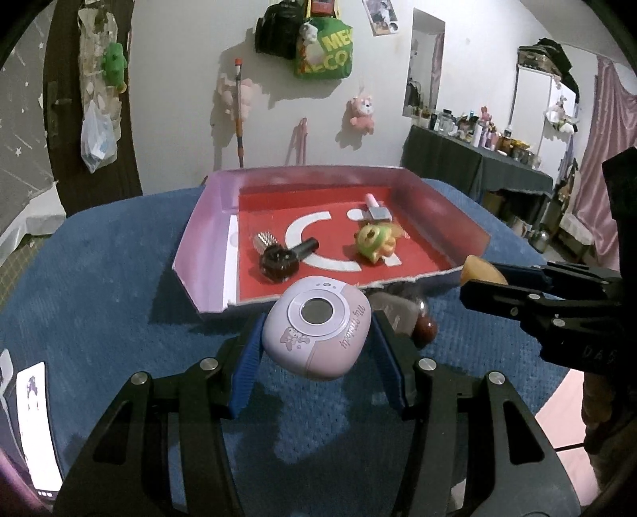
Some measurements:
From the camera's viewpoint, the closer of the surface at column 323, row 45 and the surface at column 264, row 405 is the surface at column 264, row 405.
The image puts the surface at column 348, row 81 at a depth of 48.3 in.
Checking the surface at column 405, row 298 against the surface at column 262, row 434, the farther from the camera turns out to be the surface at column 405, row 298.
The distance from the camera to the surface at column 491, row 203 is 66.4 in.
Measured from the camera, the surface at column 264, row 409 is 5.9 in away.
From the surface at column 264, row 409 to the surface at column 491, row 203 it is 88.6 in.
